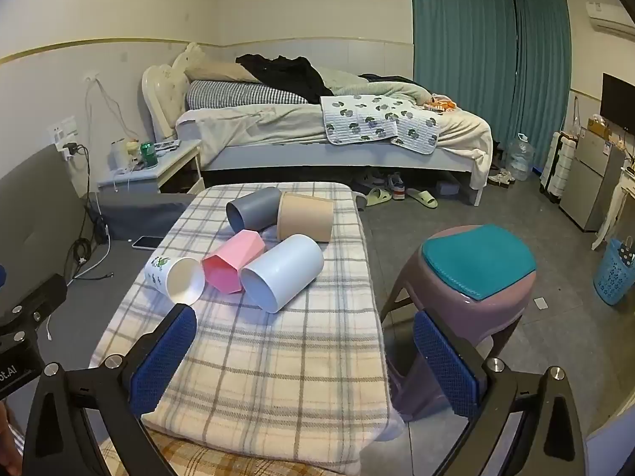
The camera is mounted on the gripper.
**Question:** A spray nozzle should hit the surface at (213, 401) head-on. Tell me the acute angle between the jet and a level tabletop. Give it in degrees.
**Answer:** 90

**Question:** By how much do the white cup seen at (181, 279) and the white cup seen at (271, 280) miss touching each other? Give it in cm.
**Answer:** 7.3

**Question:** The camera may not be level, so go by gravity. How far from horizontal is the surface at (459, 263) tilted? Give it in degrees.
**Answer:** 1

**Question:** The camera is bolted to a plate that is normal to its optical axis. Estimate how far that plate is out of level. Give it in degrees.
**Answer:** 54

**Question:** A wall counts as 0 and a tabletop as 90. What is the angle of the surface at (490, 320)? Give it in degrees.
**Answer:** 12

